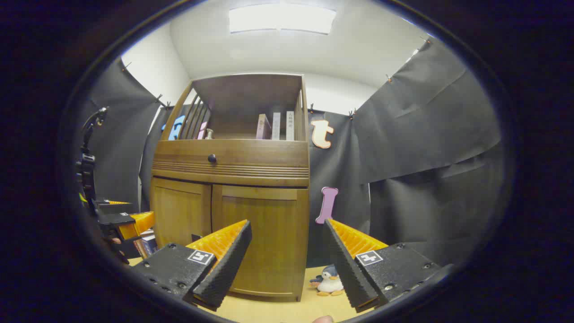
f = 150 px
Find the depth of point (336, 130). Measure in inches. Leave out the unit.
43.0
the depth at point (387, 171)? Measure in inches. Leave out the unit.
26.6
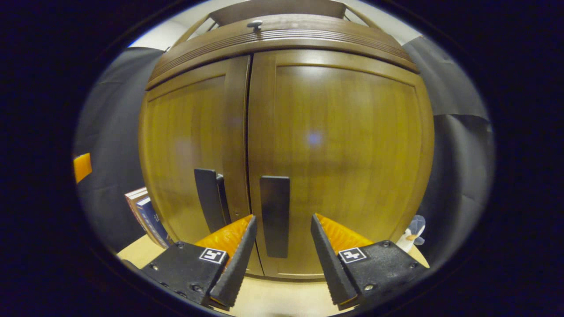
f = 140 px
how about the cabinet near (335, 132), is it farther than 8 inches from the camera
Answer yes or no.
No.
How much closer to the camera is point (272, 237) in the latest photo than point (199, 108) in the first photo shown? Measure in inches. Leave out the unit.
21.4
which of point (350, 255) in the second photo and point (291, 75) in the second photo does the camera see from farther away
point (291, 75) in the second photo
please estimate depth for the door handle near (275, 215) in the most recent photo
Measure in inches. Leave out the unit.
6.2
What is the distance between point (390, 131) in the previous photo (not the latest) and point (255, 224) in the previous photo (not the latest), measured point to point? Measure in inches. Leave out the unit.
34.3
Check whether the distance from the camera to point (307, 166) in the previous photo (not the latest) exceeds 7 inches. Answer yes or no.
Yes.
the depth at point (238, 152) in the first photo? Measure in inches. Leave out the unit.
15.5
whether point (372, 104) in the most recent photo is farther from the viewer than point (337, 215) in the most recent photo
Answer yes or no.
No.
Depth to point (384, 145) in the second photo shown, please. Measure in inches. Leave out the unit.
5.8
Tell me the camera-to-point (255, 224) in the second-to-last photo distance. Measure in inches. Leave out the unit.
13.7
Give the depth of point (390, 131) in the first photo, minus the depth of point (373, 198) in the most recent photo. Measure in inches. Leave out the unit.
20.4
